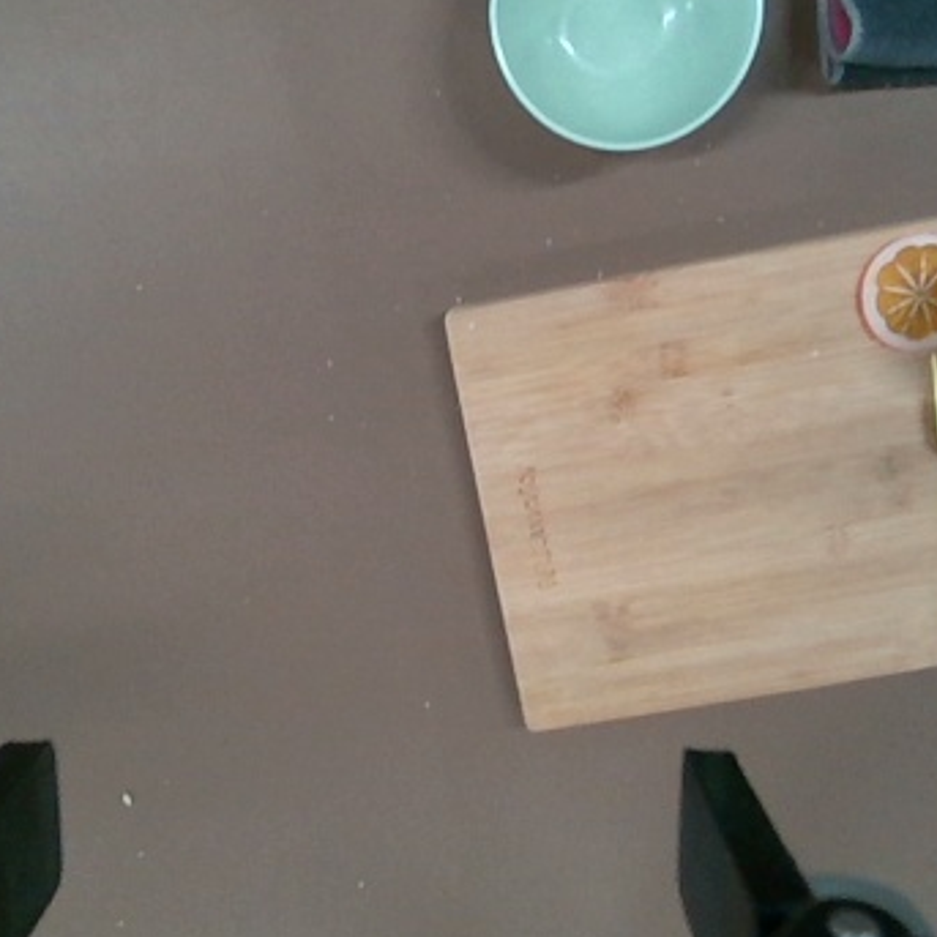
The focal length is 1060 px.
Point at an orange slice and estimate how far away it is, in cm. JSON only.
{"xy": [913, 282], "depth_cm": 52.0}
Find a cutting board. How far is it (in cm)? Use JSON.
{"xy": [711, 468], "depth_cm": 54.9}
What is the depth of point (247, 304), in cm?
55.5
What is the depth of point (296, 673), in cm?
59.8
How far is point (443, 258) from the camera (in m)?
0.545
